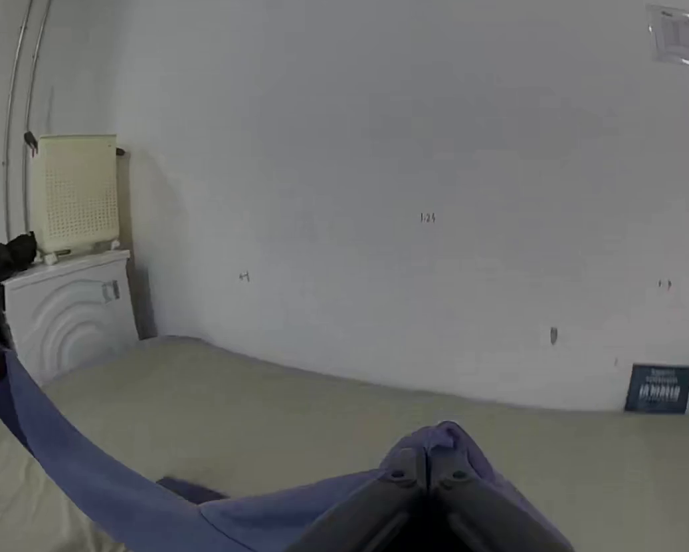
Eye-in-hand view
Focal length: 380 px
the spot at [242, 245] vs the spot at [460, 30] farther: The spot at [242, 245]
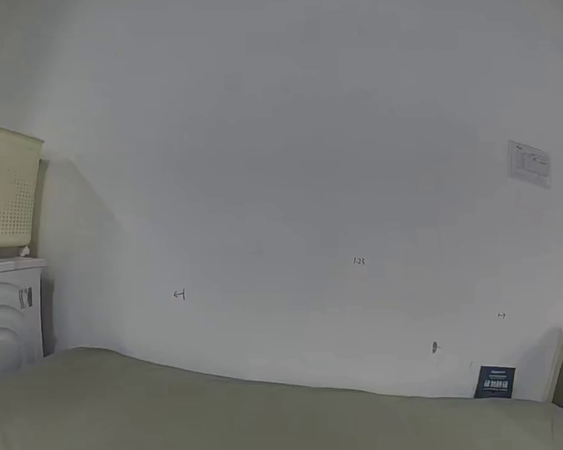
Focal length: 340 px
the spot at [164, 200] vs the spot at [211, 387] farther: The spot at [164, 200]
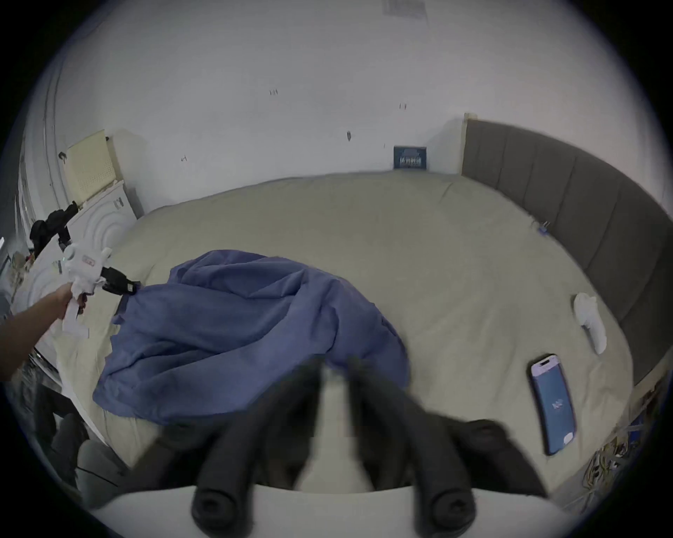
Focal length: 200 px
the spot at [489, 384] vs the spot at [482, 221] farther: The spot at [482, 221]
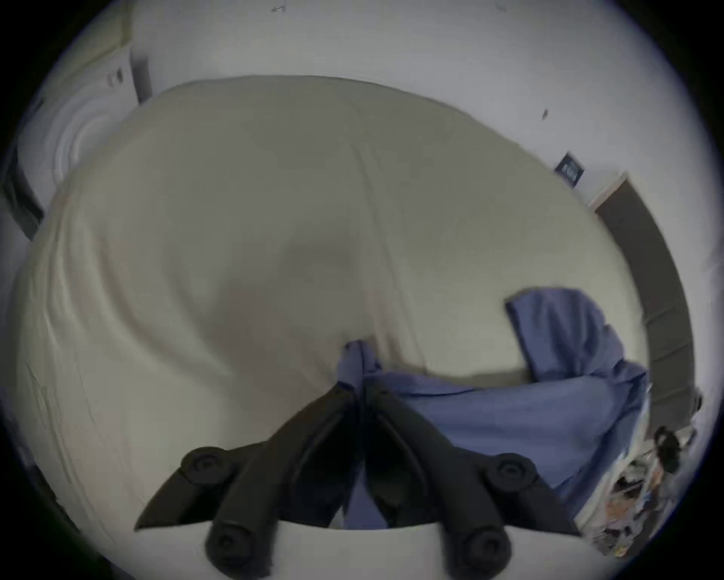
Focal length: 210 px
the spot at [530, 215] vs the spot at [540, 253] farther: The spot at [530, 215]
